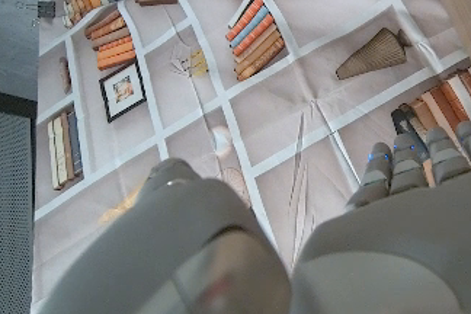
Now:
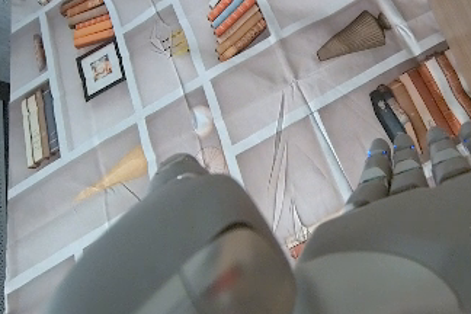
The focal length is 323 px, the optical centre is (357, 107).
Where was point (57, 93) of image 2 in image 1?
[81, 115]
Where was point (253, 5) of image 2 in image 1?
[271, 24]
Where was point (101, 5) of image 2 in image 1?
[123, 27]
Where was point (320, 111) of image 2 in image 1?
[340, 131]
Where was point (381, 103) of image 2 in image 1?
[403, 123]
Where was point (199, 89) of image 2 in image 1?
[218, 109]
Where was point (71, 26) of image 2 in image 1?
[95, 49]
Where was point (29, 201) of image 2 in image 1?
[54, 223]
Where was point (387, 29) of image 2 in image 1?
[407, 47]
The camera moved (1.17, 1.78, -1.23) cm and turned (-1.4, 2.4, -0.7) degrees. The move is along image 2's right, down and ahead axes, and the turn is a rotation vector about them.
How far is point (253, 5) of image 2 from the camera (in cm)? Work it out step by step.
Match in image 1: (271, 24)
Lens distortion: small, but non-square pixels can throw off triangulation
Estimated depth: about 63.1 cm
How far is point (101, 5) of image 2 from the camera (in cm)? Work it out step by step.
Match in image 1: (123, 27)
Lens distortion: small, but non-square pixels can throw off triangulation
Estimated depth: about 71.1 cm
